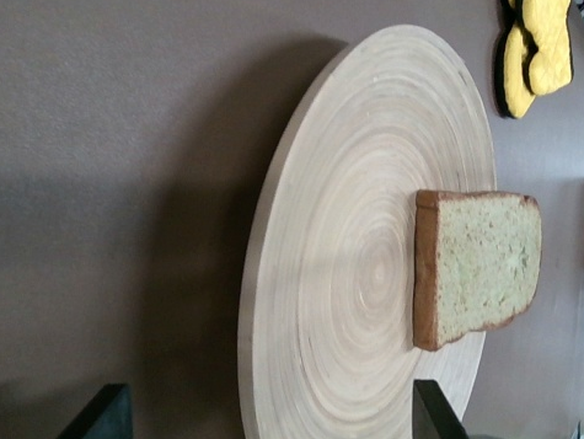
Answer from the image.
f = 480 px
Query: Depth of the plate located at <326, 316> from the viewer? Give it in inches.
Result: Approx. 10.5 in.
Query: Could you estimate how far the surface at <73, 3> is from the camera? Give it in inches.
Result: Approx. 6.3 in.
